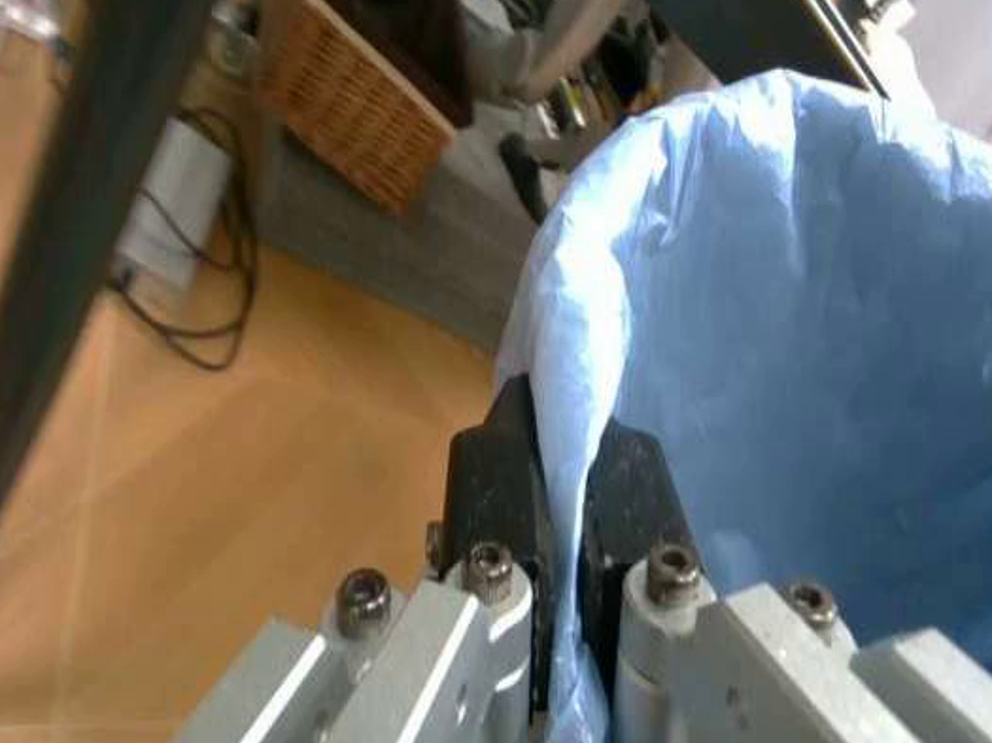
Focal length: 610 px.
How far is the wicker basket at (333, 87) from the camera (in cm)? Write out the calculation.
True size ≈ 18.4 cm
Edge pixels: (289, 126), (377, 50)
Apparent size = √((377 − 289)² + (126 − 50)²) = 116 px
Depth = focal length × true size ÷ apparent size = 610 × 18.4 ÷ 116 = 96.8 cm
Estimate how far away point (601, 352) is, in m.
0.107
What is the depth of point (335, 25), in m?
0.891
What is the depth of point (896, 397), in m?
0.195
